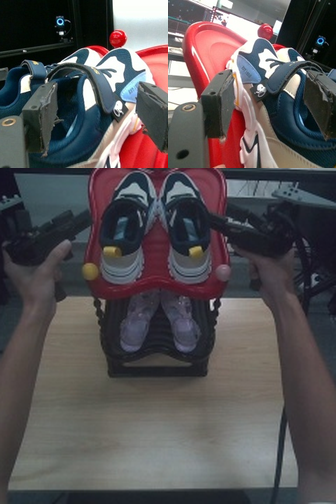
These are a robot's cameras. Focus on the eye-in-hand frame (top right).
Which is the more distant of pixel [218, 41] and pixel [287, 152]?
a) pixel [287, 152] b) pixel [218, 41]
b)

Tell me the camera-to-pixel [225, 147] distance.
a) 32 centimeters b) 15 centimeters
b)

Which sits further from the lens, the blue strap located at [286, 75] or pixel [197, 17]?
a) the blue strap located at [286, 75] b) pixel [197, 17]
b)

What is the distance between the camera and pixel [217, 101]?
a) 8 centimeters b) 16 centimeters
a)

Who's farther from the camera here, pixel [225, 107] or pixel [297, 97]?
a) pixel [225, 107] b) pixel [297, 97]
b)

